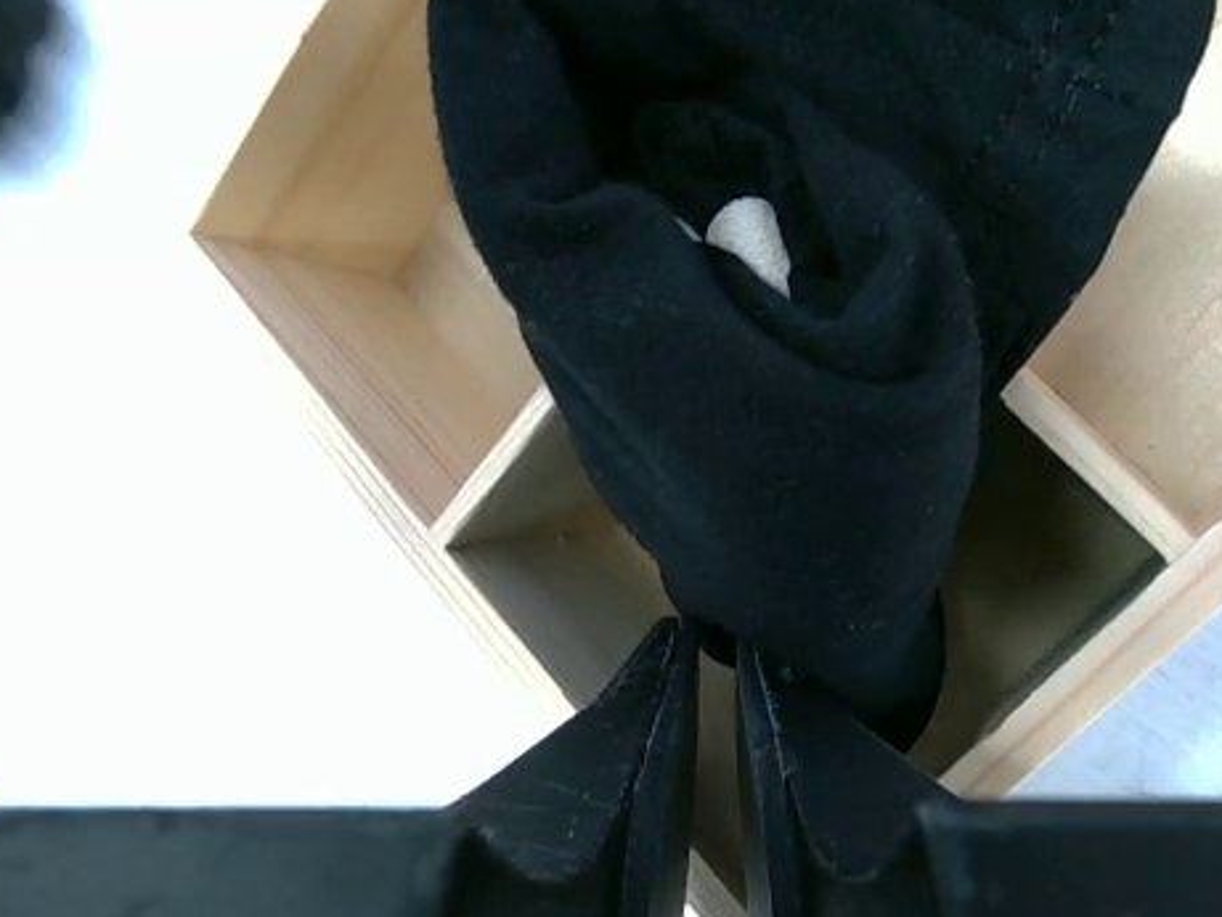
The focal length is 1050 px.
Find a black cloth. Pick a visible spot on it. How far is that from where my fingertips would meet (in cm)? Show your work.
Where the fingertips would meet: at (697, 626), depth ≈ 14.9 cm
Black cloth: at (939, 59), depth ≈ 10.3 cm
Ahead = object depth - fingertip depth = 10.3 - 14.9 = -4.6 cm
Right of the fingertips ≈ 2.5 cm
Down from the fingertips ≈ -6.2 cm
Total distance = √(ahead² + right² + down²) = √((-4.6)² + 2.5² + (-6.2)²) = 8.1 cm
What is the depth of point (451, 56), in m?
0.100
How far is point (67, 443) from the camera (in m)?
0.270
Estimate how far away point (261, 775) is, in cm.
24.6
